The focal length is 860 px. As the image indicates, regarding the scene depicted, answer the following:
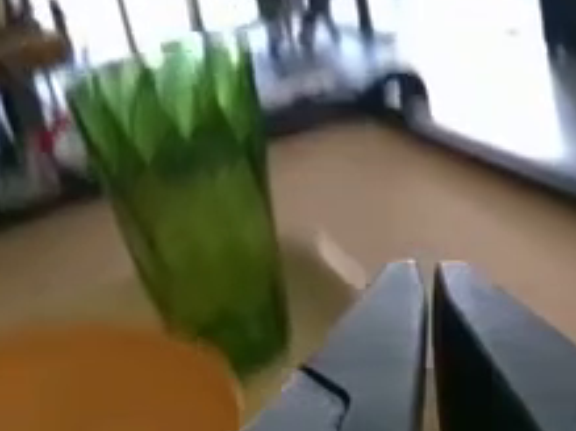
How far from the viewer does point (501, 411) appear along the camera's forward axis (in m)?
0.074

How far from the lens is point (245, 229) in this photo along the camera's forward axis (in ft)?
1.374

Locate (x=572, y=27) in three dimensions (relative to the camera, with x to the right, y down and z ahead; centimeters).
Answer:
(140.1, -92.4, 403.7)

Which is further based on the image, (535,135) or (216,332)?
(535,135)

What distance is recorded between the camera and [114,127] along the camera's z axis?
1.286 feet

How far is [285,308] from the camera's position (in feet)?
1.495

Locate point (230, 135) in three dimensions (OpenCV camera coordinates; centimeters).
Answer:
(-2.6, -3.8, 40.0)

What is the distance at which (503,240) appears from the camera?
53.8 centimetres

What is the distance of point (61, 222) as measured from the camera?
0.730 metres

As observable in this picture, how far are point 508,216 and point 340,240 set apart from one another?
0.115 metres

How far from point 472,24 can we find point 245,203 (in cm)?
487.0

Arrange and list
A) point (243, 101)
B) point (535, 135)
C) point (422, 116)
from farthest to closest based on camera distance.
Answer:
point (535, 135)
point (422, 116)
point (243, 101)

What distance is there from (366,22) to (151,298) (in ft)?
16.437

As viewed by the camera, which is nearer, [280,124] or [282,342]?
[282,342]

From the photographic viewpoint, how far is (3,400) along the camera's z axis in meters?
0.443

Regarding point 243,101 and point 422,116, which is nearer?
point 243,101

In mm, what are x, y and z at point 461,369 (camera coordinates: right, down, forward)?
(18, 16, 86)

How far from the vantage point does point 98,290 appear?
551 millimetres

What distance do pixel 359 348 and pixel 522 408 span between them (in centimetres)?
1.6

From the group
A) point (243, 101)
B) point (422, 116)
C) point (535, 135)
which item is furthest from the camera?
point (535, 135)

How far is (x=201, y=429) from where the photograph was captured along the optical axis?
38.2 centimetres

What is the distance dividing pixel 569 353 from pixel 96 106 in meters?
0.343
